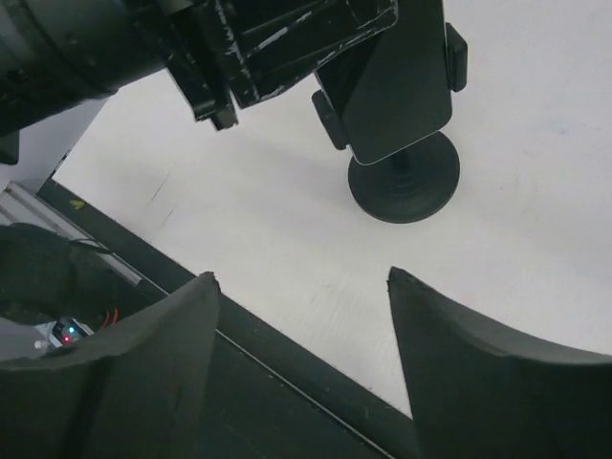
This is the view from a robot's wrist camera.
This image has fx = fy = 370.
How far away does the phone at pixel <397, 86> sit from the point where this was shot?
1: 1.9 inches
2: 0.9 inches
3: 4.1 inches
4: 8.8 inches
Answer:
4
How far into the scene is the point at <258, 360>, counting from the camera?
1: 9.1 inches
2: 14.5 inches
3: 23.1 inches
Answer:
2
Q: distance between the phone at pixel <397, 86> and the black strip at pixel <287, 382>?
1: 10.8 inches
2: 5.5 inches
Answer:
1
